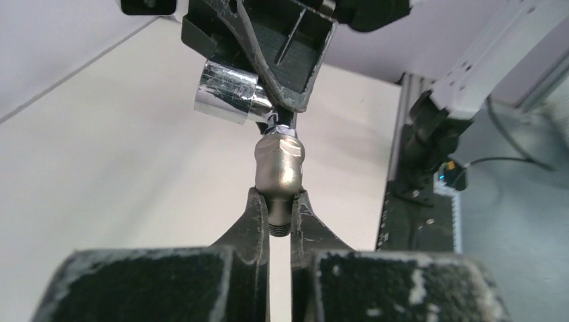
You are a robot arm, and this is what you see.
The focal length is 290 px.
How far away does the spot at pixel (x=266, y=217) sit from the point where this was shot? The camera is 4.1 inches from the spot at pixel (x=266, y=217).
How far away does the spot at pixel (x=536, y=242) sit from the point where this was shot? The camera is 19.1 inches from the spot at pixel (x=536, y=242).
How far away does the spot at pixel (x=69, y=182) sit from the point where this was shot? The camera is 18.1 inches from the spot at pixel (x=69, y=182).
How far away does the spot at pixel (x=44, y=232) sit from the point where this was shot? The camera is 16.0 inches from the spot at pixel (x=44, y=232).
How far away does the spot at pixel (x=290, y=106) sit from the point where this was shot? The camera is 5.9 inches from the spot at pixel (x=290, y=106).
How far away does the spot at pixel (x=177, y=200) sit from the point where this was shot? The camera is 18.2 inches from the spot at pixel (x=177, y=200).
